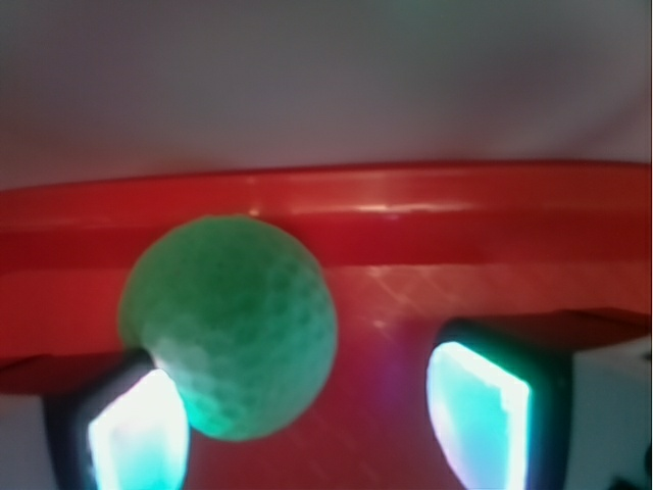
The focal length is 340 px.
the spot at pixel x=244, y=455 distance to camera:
0.090 meters
